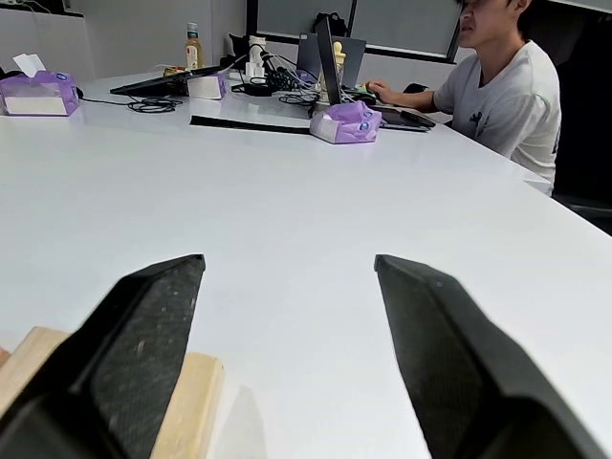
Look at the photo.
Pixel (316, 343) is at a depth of 0.172 metres.
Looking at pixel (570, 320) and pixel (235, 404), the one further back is pixel (570, 320).
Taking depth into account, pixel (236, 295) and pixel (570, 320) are 0.253 metres apart.
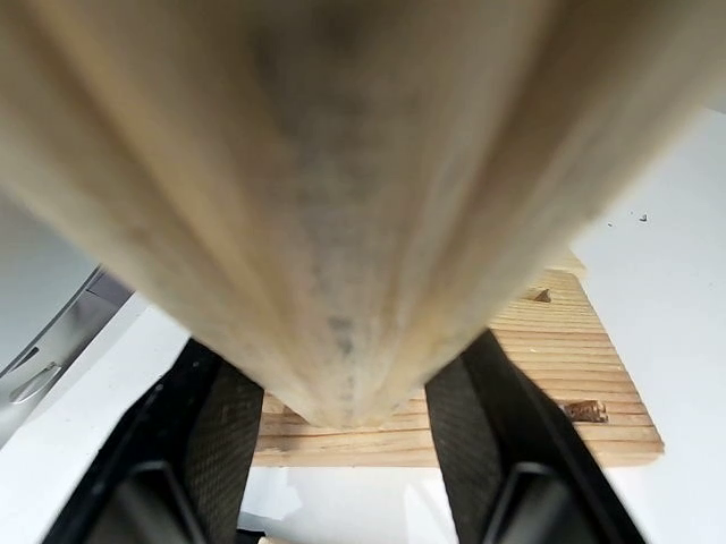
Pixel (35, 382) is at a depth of 0.174 metres.
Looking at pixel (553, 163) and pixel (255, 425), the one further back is pixel (255, 425).
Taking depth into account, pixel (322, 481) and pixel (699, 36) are 0.160 metres apart.
